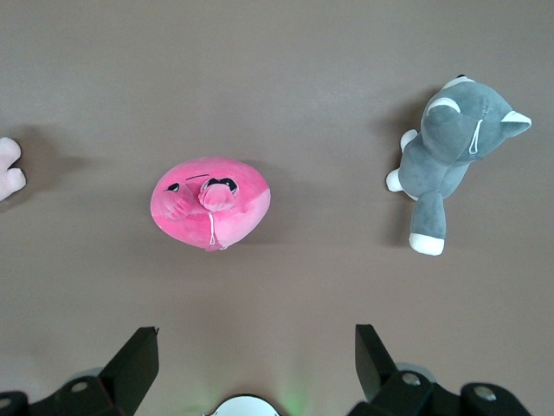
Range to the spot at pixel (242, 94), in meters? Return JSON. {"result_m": 0.583}
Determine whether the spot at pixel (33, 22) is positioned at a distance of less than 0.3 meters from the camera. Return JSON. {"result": false}
